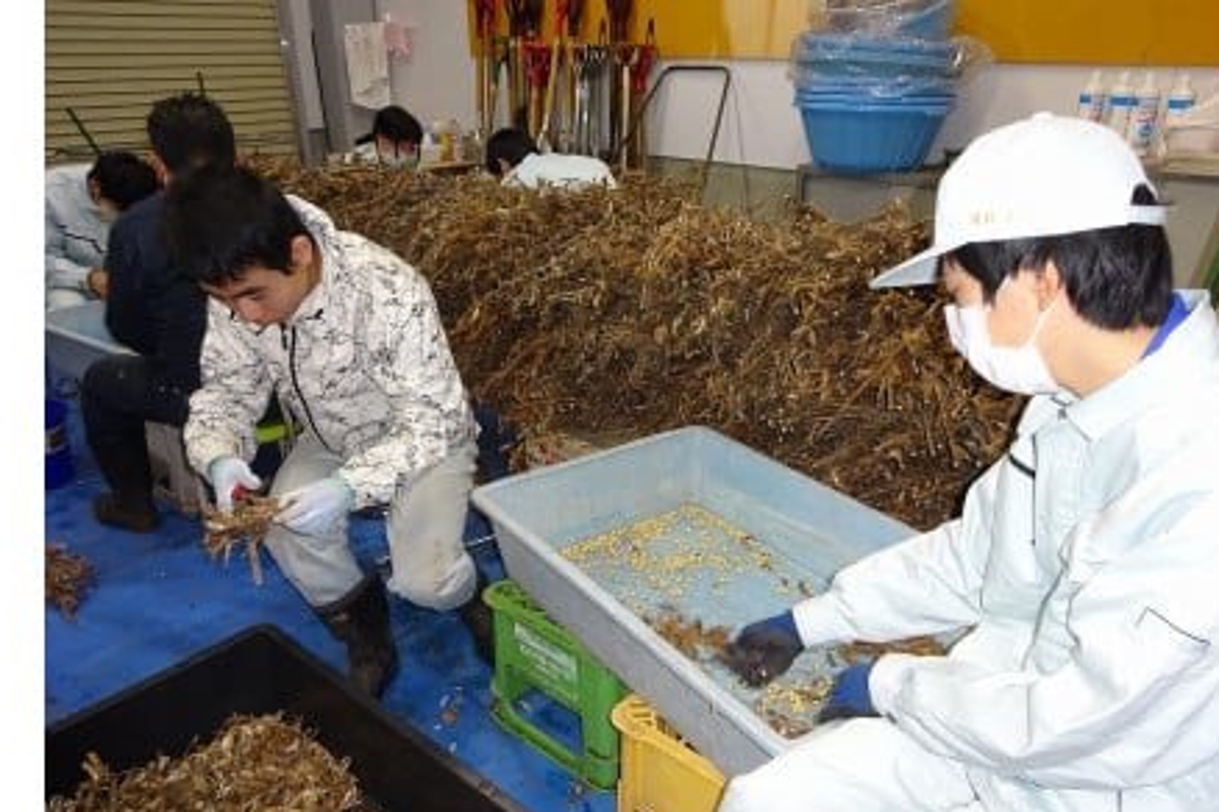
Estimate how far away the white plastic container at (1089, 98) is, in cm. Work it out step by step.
Edges: (1097, 70), (1089, 120)
True span ~ 23.3 cm
Apparent span = sqrt((1097 - 1089)**2 + (120 - 70)**2) = 51 px
Focal length ~ 830 px
Depth = focal length * true span / apparent span = 830 * 23.3 / 51 = 379.2 cm
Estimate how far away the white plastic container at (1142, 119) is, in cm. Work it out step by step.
Edges: (1152, 70), (1140, 154)
True span ~ 36.3 cm
Apparent span = sqrt((1152 - 1140)**2 + (154 - 70)**2) = 85 px
Depth = focal length * true span / apparent span = 830 * 36.3 / 85 = 354.5 cm
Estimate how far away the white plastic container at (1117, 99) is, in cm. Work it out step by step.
Edges: (1128, 71), (1113, 129)
True span ~ 26.2 cm
Apparent span = sqrt((1128 - 1113)**2 + (129 - 71)**2) = 60 px
Depth = focal length * true span / apparent span = 830 * 26.2 / 60 = 362.4 cm
